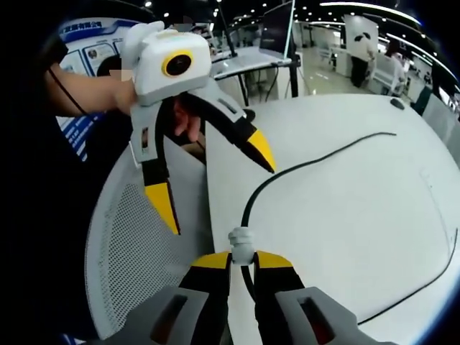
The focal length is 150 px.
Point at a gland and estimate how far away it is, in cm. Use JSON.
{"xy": [241, 240], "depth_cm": 11.5}
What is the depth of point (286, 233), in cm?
22.5
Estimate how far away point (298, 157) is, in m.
0.313
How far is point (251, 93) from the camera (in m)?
2.214
